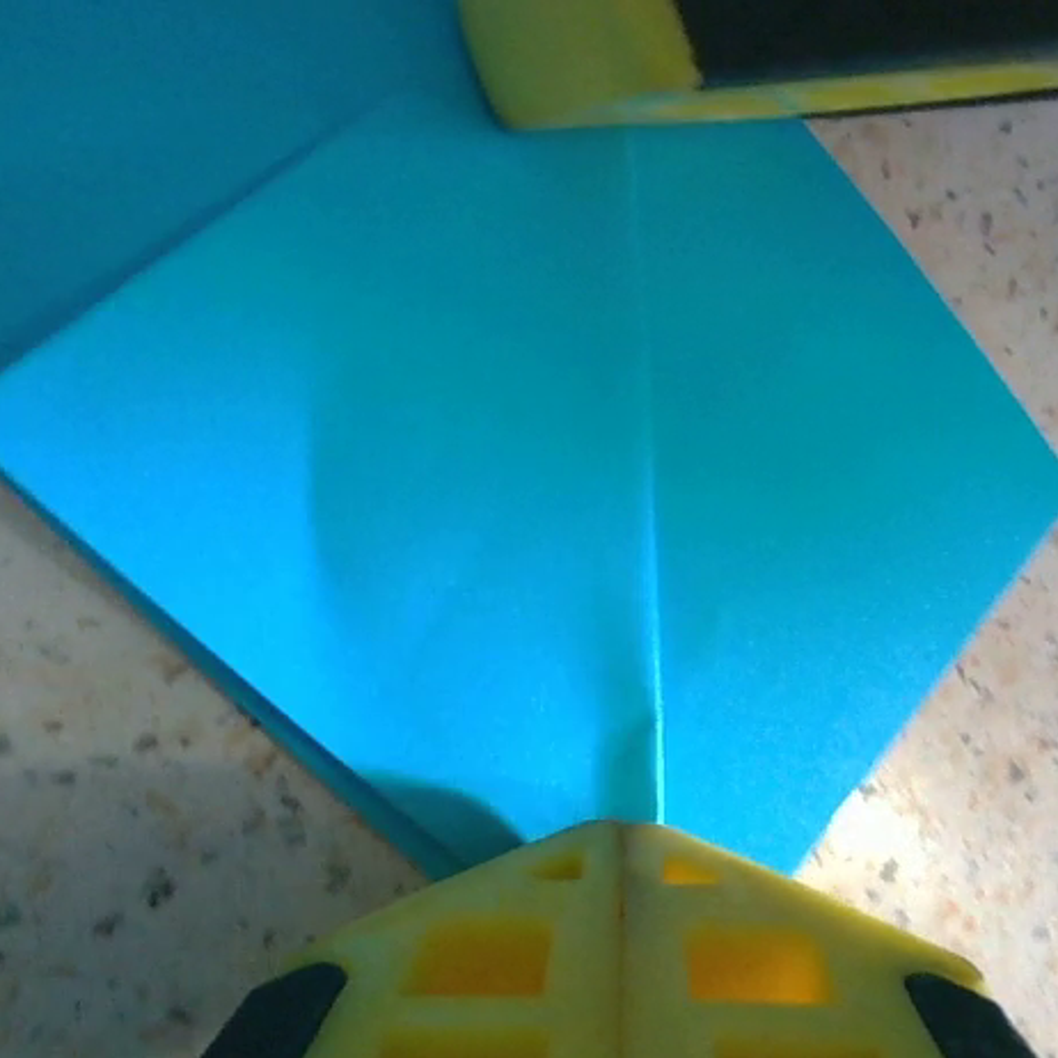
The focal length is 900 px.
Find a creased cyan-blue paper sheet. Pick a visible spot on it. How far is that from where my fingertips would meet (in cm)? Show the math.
Where the fingertips would meet: at (621, 875), depth ≈ 9.3 cm
Creased cyan-blue paper sheet: at (580, 470), depth ≈ 10.0 cm
Ahead = object depth − fingertip depth = 10.0 − 9.3 = 0.7 cm
Right of the fingertips ≈ -0.4 cm
Down from the fingertips ≈ -4.3 cm
Distance = √(ahead² + right² + down²) = √(0.7² + (-0.4)² + (-4.3)²) = 4.4 cm
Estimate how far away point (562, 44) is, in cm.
7.9
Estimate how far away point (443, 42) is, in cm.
9.8
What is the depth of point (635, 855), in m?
0.08
